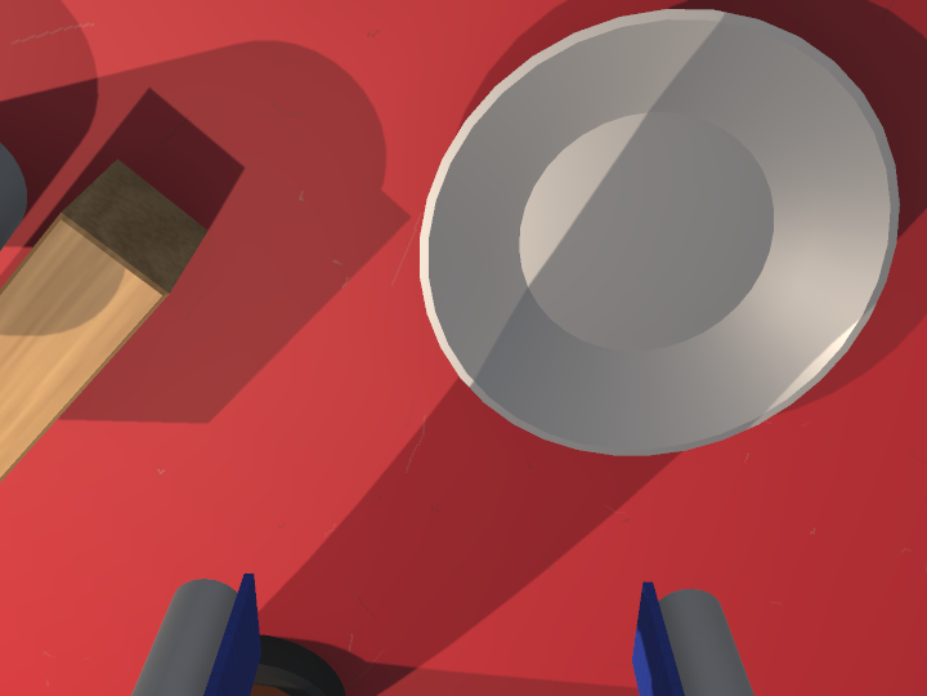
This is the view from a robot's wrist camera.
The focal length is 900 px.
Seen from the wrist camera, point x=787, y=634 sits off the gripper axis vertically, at 217 millimetres down.
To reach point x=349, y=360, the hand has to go left.
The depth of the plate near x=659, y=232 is 324 millimetres.
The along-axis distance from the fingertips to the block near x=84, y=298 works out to 156 millimetres.
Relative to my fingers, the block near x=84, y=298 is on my left.
